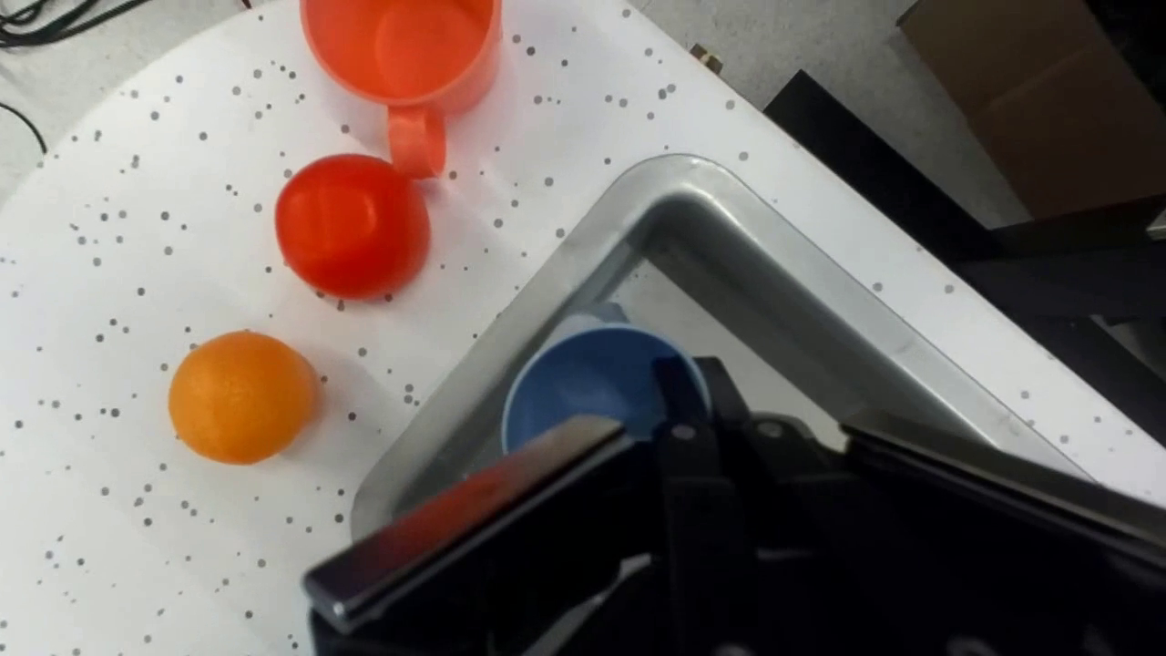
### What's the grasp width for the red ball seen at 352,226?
4.5 centimetres

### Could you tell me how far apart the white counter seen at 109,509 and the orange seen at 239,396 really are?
8.5 centimetres

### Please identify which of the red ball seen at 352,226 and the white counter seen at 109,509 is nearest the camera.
the red ball

